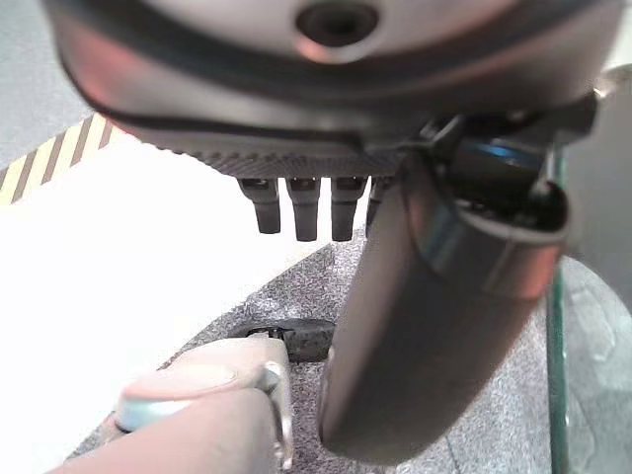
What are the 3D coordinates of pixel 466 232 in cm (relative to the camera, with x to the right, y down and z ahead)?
(2.4, -0.3, 5.2)

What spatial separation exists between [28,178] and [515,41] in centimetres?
74.7

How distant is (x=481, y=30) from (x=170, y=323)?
55.7 centimetres

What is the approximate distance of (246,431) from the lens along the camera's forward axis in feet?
0.550

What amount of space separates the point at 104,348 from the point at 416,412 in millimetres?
567

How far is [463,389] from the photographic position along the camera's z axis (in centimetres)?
7.1

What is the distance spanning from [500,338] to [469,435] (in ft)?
1.827

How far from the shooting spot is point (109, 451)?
0.124 meters

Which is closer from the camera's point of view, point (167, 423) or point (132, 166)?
point (167, 423)

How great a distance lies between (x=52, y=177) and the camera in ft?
1.746

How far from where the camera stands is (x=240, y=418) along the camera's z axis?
17.3 centimetres

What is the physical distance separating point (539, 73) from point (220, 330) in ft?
1.730

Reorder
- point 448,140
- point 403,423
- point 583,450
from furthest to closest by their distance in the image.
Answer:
point 583,450 > point 403,423 > point 448,140

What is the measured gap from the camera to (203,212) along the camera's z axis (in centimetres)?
54.0

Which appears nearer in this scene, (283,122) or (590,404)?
(283,122)

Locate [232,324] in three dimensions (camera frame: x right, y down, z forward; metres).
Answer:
(-0.164, 0.128, 0.506)

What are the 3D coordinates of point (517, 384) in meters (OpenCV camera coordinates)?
(0.326, 0.236, 0.521)

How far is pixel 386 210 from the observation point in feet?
0.228

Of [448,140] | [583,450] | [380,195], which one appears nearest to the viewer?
[448,140]

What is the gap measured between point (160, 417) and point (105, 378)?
0.400 metres

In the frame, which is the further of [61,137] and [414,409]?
[61,137]

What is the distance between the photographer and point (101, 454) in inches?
4.83

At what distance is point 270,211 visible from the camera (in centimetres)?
15.2
